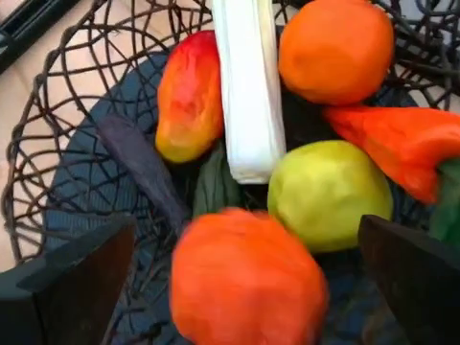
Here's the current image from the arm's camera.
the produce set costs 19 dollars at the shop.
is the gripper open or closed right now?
it's open, with a wide gap between the two dark fingers.
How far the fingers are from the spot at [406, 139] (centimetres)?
9.1 cm
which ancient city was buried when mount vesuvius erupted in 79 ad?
pompeii was buried by that eruption, along with nearby herculaneum.
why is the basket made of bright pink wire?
the basket's wire isn't pink, it's dark, close to black.
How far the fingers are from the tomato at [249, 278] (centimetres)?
3.9 cm
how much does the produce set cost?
it costs 19 dollars.
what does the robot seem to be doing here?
it looks like it's picking up or placing toy fruits and veggies in a dark wire basket.
